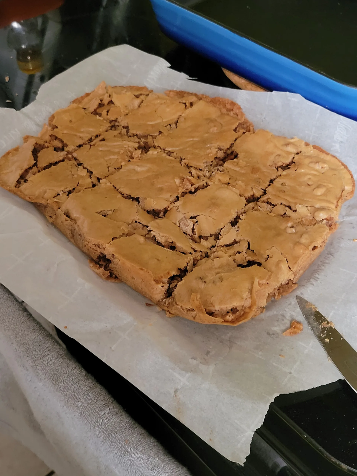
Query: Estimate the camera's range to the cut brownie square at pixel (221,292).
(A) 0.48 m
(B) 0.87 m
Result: A
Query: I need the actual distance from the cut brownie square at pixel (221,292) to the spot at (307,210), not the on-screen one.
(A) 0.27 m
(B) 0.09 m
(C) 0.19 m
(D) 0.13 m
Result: D
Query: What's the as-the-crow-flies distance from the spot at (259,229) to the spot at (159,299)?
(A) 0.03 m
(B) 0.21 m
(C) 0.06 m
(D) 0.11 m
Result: D
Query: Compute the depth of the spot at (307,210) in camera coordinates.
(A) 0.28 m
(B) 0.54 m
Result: B
